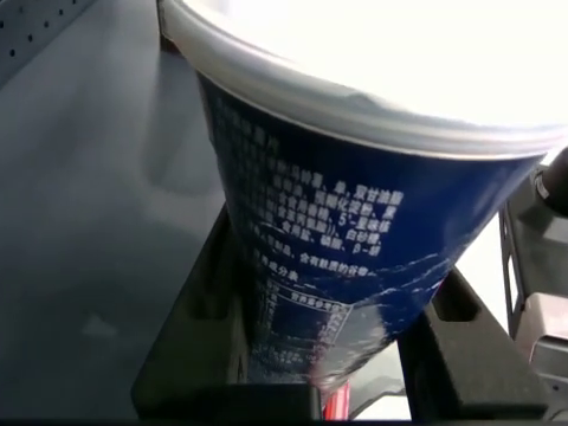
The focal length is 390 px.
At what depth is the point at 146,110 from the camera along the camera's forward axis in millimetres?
326

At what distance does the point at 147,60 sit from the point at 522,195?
1.564 feet

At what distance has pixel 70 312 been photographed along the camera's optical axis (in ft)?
0.71

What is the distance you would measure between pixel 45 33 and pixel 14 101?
0.09m

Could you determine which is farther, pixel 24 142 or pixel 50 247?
pixel 24 142

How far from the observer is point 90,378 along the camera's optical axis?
198mm

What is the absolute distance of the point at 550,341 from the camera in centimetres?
39.2

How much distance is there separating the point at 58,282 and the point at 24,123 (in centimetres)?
14.9

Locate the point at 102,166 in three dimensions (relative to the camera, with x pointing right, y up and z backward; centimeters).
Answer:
(-13.3, 3.4, -28.3)

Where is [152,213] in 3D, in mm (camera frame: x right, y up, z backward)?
(-90, -1, -263)

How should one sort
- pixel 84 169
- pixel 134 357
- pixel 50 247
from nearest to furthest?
pixel 134 357 → pixel 50 247 → pixel 84 169

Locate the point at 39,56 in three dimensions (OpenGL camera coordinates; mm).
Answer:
(-224, 143, -354)

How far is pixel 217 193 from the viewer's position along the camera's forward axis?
28.1cm

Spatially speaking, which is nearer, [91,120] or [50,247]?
[50,247]

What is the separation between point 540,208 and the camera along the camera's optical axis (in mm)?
487

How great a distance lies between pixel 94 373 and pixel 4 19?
293 mm

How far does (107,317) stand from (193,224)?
0.257 ft

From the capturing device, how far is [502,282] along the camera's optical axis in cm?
47.8

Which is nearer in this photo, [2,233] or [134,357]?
[134,357]

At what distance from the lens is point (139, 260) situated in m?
0.24

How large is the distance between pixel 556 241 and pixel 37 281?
532 mm

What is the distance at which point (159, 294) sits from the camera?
23.0 centimetres

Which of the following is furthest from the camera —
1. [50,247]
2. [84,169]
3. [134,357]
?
[84,169]
